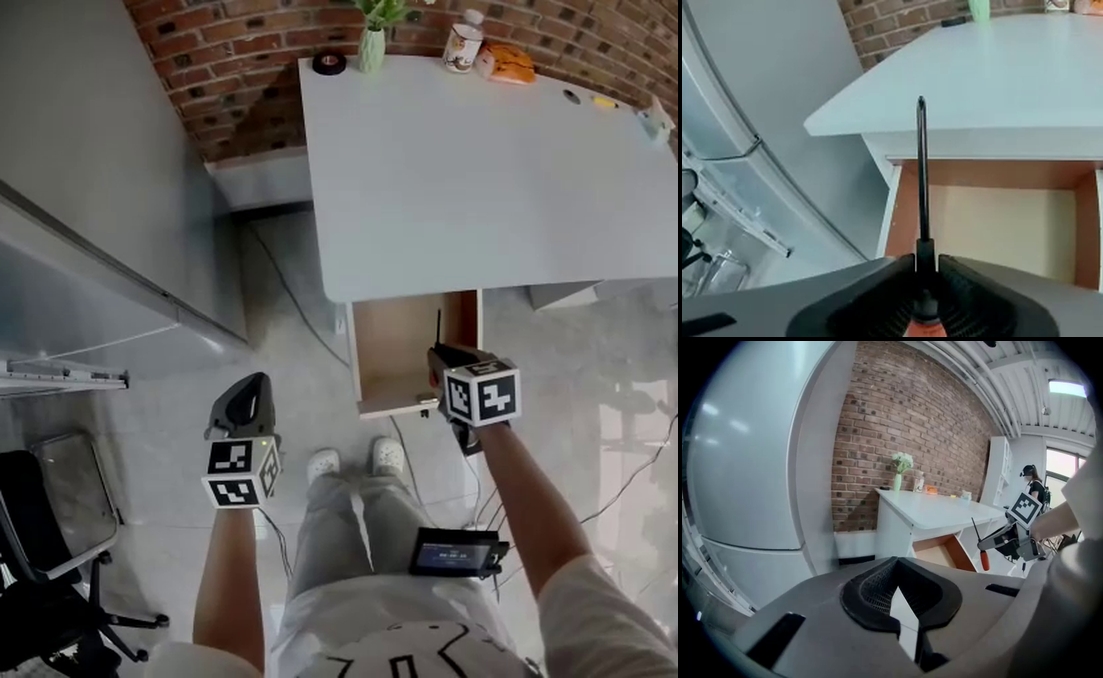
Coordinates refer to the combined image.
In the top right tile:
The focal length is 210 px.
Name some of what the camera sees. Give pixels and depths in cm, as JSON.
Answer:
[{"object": "open drawer", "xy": [897, 210], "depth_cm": 31.3}]

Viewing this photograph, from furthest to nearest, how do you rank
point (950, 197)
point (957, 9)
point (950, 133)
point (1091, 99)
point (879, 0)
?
point (879, 0) > point (957, 9) > point (950, 197) > point (950, 133) > point (1091, 99)

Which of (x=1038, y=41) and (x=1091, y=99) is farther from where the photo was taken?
(x=1038, y=41)

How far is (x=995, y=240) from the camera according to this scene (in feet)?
0.993

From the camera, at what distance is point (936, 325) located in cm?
10.1

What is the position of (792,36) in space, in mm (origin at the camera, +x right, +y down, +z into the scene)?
(-278, -344, 481)

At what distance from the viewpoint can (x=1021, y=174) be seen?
0.269 meters

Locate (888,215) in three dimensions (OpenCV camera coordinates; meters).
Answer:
(-0.007, 0.069, 0.301)

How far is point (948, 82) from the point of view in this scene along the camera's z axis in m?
0.190

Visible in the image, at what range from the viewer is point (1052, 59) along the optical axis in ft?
0.548

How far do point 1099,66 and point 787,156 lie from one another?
1.969 ft

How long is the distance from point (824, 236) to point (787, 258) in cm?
64.6

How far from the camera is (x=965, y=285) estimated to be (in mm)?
81

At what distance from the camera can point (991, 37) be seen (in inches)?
11.52

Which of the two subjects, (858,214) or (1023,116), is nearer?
(1023,116)

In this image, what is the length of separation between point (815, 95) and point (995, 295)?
632 millimetres

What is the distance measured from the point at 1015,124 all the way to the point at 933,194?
10.79 inches

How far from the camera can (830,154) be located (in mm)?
638
